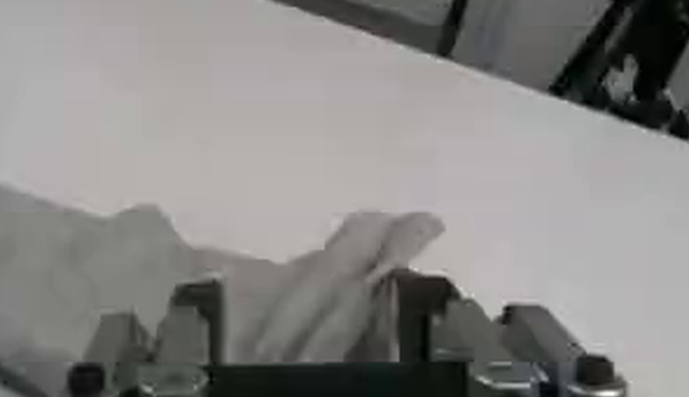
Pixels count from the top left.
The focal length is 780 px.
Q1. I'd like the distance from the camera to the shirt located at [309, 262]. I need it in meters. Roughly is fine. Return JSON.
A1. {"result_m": 0.33}

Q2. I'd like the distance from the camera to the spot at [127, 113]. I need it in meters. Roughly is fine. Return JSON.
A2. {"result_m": 0.42}

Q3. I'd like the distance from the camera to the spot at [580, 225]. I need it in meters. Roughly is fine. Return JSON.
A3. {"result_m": 0.43}

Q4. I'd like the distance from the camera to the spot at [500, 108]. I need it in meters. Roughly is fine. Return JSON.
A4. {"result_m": 0.54}

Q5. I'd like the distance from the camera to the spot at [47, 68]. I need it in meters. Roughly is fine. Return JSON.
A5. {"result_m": 0.44}

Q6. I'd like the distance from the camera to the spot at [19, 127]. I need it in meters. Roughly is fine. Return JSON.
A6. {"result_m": 0.38}

